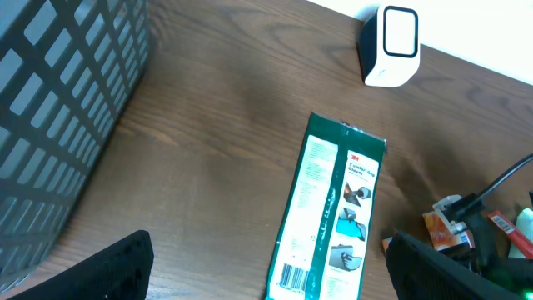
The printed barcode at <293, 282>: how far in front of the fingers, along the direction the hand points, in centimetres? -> 17.7 centimetres
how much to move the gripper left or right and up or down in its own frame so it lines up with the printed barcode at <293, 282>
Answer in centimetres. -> right: 3.3 centimetres and down: 24.5 centimetres
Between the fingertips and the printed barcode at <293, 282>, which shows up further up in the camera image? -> the fingertips
